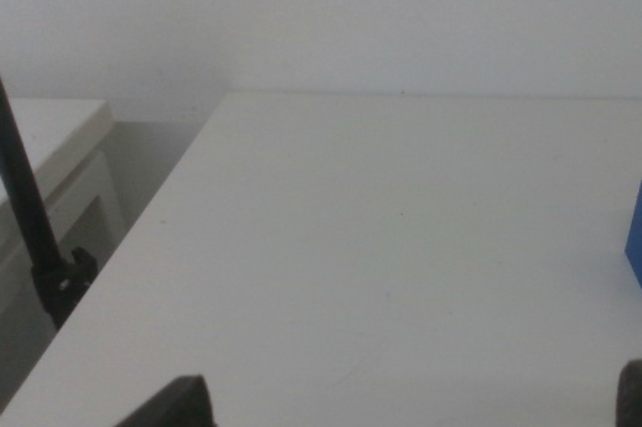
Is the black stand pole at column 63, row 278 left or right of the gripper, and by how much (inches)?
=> 9.3 left
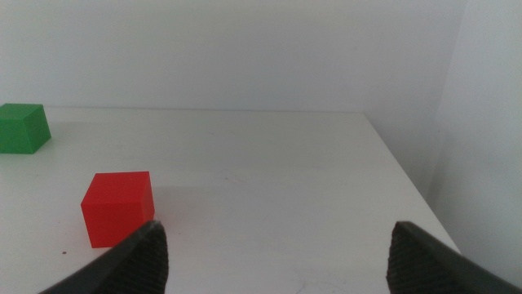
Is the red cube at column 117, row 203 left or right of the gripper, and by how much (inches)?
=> 5.3 left
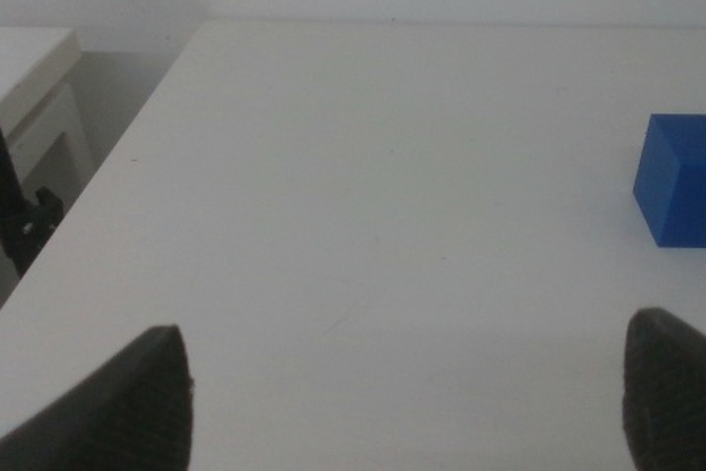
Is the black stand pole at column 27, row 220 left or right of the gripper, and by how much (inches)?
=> 9.3 left
